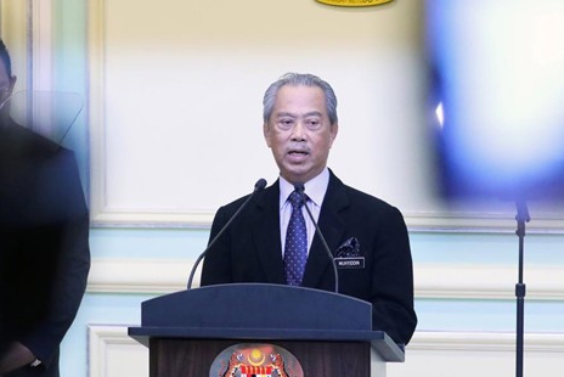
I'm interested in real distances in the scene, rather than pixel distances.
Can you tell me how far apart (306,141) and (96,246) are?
3109mm

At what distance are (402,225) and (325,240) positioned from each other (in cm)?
28

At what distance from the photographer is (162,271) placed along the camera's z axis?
9.27 metres

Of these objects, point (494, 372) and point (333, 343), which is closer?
point (333, 343)

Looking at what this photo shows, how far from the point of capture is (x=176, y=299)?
5.40 metres

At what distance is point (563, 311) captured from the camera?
917 centimetres

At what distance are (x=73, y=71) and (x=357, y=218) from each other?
125 inches

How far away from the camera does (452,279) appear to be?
361 inches

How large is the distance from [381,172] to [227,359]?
3991 mm

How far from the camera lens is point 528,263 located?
9238mm

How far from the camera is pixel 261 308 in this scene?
17.3 ft

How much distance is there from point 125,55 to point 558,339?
175cm

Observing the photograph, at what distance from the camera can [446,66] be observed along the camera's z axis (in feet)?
1.62

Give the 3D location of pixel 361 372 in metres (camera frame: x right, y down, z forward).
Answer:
(0.15, 0.34, 5.26)

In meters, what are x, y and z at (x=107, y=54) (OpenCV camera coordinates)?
(-0.58, -0.45, 9.47)

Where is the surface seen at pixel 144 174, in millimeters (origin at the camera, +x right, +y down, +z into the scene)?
(-457, -46, 9439)

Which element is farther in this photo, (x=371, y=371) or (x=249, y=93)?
(x=249, y=93)

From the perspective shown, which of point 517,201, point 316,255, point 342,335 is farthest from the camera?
point 316,255

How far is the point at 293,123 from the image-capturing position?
20.8ft

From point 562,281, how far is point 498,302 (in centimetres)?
21

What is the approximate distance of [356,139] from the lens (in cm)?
942

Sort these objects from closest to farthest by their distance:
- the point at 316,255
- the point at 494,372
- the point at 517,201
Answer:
the point at 517,201, the point at 316,255, the point at 494,372

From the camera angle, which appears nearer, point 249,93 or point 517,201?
point 517,201
